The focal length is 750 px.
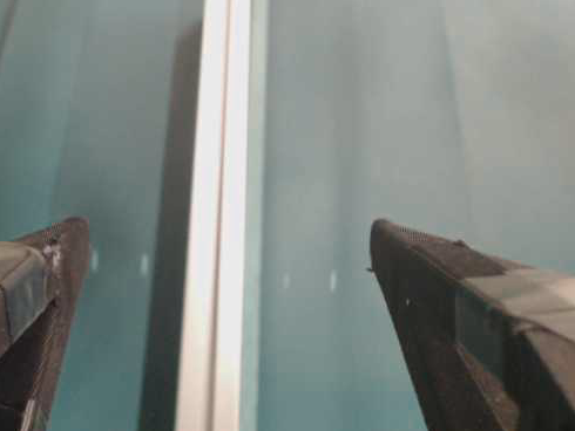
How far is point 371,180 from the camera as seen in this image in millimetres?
484

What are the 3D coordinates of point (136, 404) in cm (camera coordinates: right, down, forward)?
(-7.8, 9.9, 38.6)

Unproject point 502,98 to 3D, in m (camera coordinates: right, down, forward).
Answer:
(0.151, -0.082, 0.533)

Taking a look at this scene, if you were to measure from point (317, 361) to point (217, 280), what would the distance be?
76mm

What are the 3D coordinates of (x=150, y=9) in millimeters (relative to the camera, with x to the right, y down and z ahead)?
(-97, -146, 521)

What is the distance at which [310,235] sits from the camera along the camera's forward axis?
460mm

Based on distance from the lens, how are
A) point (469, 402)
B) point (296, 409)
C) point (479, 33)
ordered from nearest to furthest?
1. point (469, 402)
2. point (296, 409)
3. point (479, 33)

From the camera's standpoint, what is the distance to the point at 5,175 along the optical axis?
44.7 cm

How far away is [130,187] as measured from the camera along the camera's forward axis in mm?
452

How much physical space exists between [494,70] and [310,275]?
0.716 ft

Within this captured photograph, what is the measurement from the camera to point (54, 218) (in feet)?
1.429

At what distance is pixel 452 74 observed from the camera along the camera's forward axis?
53.7 cm

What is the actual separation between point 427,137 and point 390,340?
14.8cm

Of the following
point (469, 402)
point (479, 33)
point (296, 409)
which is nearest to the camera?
point (469, 402)

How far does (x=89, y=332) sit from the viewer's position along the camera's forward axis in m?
0.404

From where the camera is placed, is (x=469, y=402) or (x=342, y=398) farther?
(x=342, y=398)

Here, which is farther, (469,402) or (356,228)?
(356,228)

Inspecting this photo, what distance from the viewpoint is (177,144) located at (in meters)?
0.475

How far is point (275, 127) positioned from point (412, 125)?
9.4 cm

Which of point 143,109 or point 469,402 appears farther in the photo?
point 143,109

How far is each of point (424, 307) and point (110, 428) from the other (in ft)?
0.958

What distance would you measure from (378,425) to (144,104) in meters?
0.246

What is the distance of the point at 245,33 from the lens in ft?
1.585
